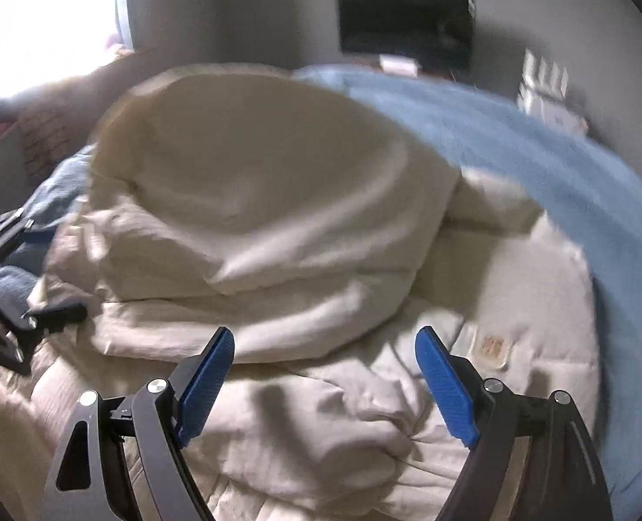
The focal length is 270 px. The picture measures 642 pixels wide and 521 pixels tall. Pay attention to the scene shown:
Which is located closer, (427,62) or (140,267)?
(140,267)

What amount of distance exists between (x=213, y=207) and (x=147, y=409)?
14.3cm

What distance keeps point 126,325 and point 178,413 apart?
12.2 centimetres

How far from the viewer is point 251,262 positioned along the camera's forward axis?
0.158 m

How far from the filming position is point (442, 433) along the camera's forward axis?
0.111 metres

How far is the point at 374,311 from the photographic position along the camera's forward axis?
0.502 ft

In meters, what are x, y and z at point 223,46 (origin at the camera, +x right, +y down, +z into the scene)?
(-0.709, -1.539, 1.385)

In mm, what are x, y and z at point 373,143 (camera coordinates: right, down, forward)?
(39, -89, 190)

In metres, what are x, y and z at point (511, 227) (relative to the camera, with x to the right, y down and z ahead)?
(0.179, -0.032, 0.208)

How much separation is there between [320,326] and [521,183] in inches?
12.31

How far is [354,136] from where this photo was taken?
189 mm

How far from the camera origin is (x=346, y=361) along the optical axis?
14.2 centimetres

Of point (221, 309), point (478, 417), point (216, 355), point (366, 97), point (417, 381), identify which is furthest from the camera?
point (366, 97)

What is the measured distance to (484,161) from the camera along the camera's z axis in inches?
11.86

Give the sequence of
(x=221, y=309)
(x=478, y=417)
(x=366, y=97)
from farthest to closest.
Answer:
(x=366, y=97)
(x=221, y=309)
(x=478, y=417)

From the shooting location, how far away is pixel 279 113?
0.181 m

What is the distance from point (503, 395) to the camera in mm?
59

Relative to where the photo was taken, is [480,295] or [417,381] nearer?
[417,381]

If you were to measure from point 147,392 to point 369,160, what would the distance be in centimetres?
19.1

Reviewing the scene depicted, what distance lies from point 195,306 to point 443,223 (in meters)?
0.202

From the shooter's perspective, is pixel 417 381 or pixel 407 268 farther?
pixel 407 268

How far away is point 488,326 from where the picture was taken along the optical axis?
15.2 centimetres

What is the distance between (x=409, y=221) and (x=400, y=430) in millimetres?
132
